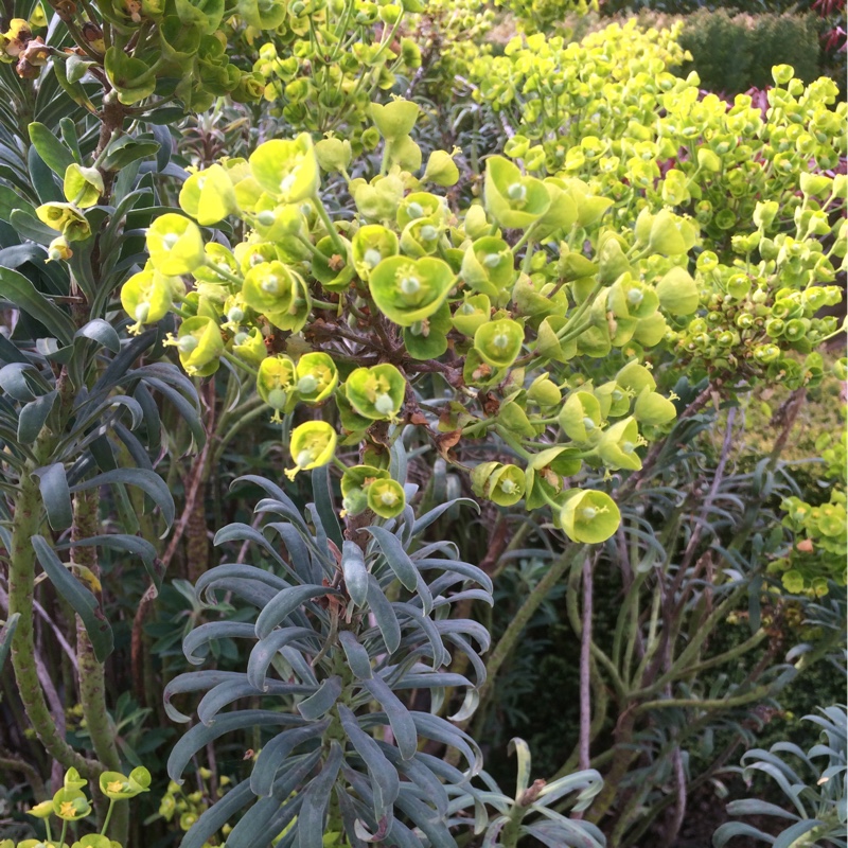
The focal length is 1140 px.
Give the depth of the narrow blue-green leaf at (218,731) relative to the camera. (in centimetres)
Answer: about 33.6 cm
